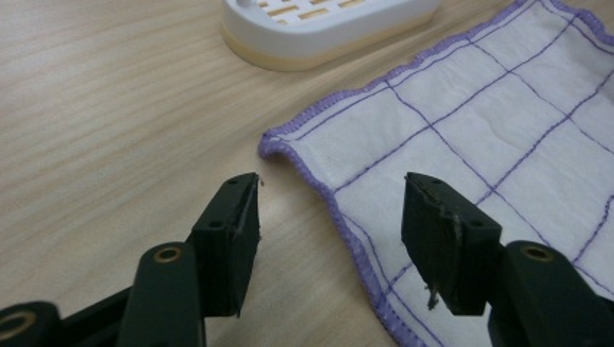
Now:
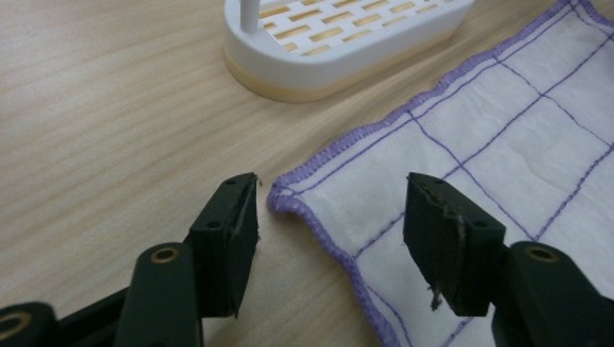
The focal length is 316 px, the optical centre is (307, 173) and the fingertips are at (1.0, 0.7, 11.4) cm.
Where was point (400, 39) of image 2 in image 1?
[379, 17]
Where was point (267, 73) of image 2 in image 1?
[259, 42]
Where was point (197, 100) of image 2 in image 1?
[197, 67]
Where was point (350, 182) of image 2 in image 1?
[331, 133]
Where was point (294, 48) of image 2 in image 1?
[284, 24]
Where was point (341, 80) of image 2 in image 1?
[325, 51]
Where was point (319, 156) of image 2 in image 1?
[304, 114]
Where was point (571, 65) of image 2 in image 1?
[537, 48]
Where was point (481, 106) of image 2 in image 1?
[452, 78]
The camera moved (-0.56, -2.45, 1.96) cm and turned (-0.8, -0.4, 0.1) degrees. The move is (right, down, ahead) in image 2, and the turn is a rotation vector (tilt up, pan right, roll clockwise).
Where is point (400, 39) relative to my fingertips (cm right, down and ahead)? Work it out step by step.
Same point in image 1: (379, 17)
Lens distortion: small
Corrected for the turn = (379, 17) rotated by (0.8, 0.4, -0.1) degrees = (382, 11)
Parallax in y = 11 − 39 = -28 px
Pixels from centre = 11 − 173 = -162 px
Depth = (focal length × move down − pixels from centre × move ahead) ÷ parallax = (316 × (-2.45) − (-162) × 1.96) ÷ (-28) = (-774.2 − (-317.52)) ÷ (-28) = -456.68 ÷ (-28) = 16.3 cm
Right of the camera = (x − centre x) × depth ÷ focal length = (400 − 307) × 16.3 ÷ 316 = 4.8 cm
Down from the camera = (y − centre y) × depth ÷ focal length = (39 − 173) × 16.3 ÷ 316 = -6.9 cm
Offset = (right, down, depth) − fingertips = (4.8, -6.9, 16.3) − (1.0, 0.7, 11.4) = (3.8, -7.6, 4.9) cm
If I closed now, would that point be between the fingertips? no
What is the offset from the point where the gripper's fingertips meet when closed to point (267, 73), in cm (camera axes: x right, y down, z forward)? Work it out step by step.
Same point in image 1: (259, 42)
Lens distortion: small
Corrected for the turn = (259, 42) rotated by (0.8, 0.4, -0.1) degrees = (261, 37)
Parallax in y = 37 − 73 = -36 px
Pixels from centre = 37 − 173 = -136 px
Depth = (focal length × move down − pixels from centre × move ahead) ÷ parallax = (316 × (-2.45) − (-136) × 1.96) ÷ (-36) = (-774.2 − (-266.56)) ÷ (-36) = -507.64 ÷ (-36) = 14.1 cm
Right of the camera = (x − centre x) × depth ÷ focal length = (267 − 307) × 14.1 ÷ 316 = -1.8 cm
Down from the camera = (y − centre y) × depth ÷ focal length = (73 − 173) × 14.1 ÷ 316 = -4.5 cm
Offset = (right, down, depth) − fingertips = (-1.8, -4.5, 14.1) − (1.0, 0.7, 11.4) = (-2.8, -5.2, 2.7) cm
If I closed now, would that point be between the fingertips? no
